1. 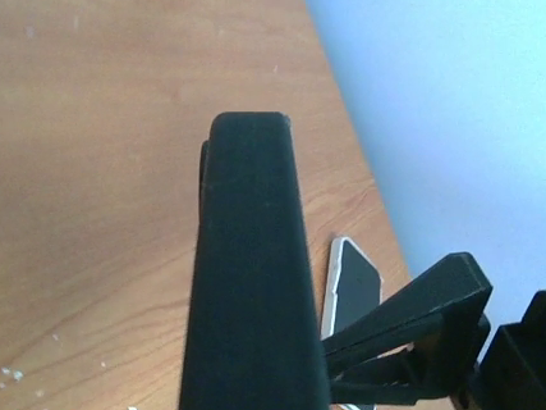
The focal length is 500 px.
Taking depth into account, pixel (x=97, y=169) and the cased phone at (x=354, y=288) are 10 in apart.
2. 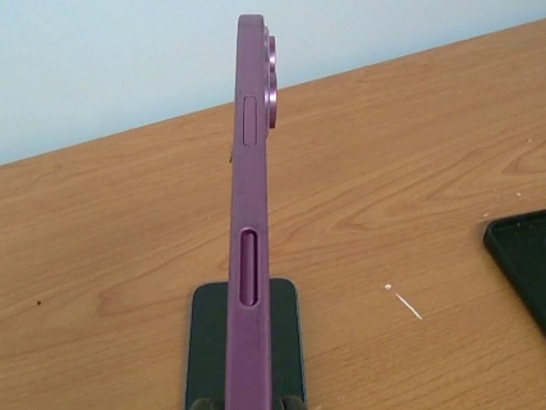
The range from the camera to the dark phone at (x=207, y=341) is 12 in.
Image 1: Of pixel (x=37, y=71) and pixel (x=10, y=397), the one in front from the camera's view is pixel (x=10, y=397).
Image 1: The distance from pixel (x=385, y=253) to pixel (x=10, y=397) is 17 in.
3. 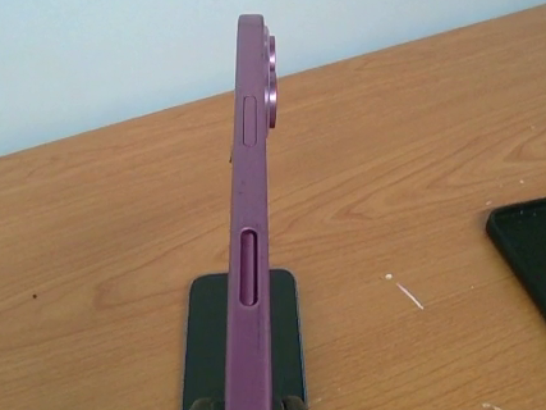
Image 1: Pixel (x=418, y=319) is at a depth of 7 in.
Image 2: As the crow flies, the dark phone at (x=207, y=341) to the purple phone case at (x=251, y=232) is 9 in.
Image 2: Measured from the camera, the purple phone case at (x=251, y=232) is 4 in away.
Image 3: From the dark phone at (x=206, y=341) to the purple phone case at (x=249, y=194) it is 9 in.
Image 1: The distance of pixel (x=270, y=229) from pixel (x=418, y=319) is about 4 in.
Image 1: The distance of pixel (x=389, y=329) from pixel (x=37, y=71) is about 9 in.
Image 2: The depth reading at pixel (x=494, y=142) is 17 in.
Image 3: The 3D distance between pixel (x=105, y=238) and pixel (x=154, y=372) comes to 5 in.
